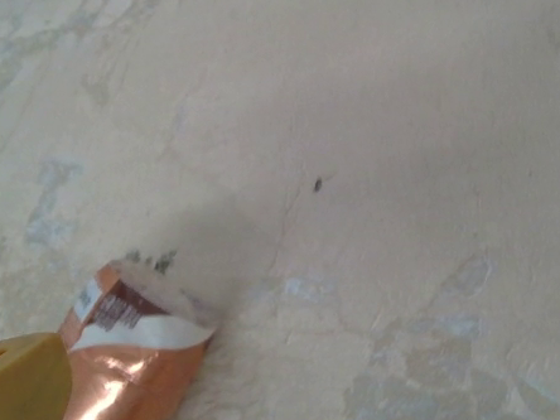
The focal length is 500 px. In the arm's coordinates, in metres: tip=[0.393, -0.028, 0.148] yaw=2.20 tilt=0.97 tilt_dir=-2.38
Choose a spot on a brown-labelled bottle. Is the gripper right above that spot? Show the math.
Brown-labelled bottle: pixel (121, 371)
Going straight down, the gripper lands at: (379, 405)
Error right in the picture ≈ -0.089 m
Error up in the picture ≈ 0.008 m
Picture right, in the arm's axes = (cos(yaw), sin(yaw)) = (cos(2.20), sin(2.20)) = (-0.589, 0.808)
Picture up, in the arm's axes = (-sin(yaw), cos(yaw)) = (-0.808, -0.589)
Move = error right × picture right + error up × picture up = -0.089 × (-0.589, 0.808) + 0.008 × (-0.808, -0.589) = (0.046, -0.077) m
New position = tip + move = (0.393, -0.028) + (0.046, -0.077) = (0.439, -0.105) m
Distance to move = √(0.046² + (-0.077)²) = 0.090 m
Lined up (within 0.02 m)? 0.090 ≥ 0.02, so no
